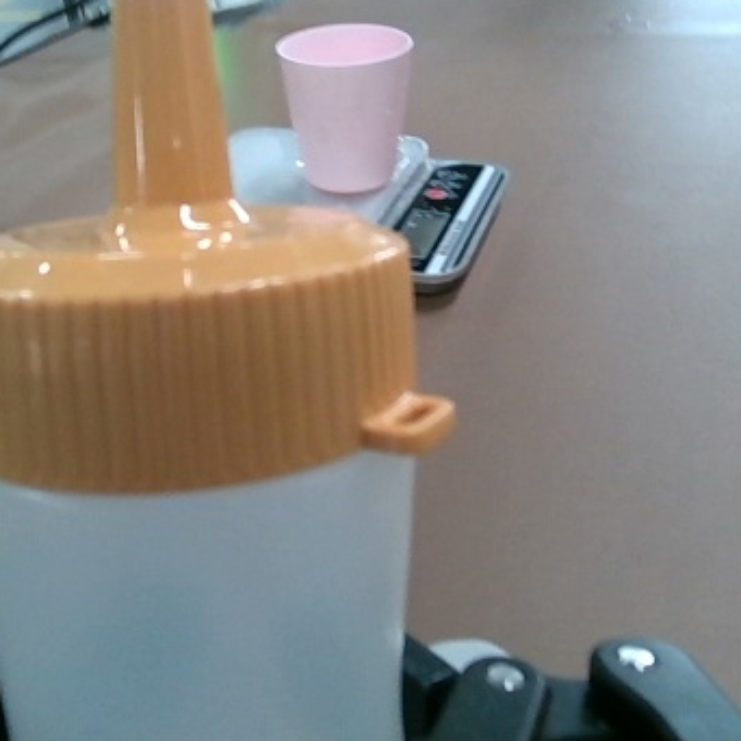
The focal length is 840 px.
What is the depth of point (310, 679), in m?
0.086
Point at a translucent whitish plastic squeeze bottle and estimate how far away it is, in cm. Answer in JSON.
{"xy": [180, 369], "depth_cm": 7.3}
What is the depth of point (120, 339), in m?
0.073
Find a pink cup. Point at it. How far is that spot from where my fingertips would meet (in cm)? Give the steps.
Where the fingertips would meet: at (249, 593), depth ~ 16.4 cm
Pink cup: at (345, 72), depth ~ 44.9 cm
Ahead = object depth - fingertip depth = 44.9 - 16.4 = 28.5 cm
Right of the fingertips ~ 3.3 cm
Down from the fingertips ~ -17.5 cm
Straight-line distance = sqrt(ahead**2 + right**2 + down**2) = sqrt(28.5**2 + 3.3**2 + (-17.5)**2) = 33.6 cm
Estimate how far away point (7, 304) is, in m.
0.076
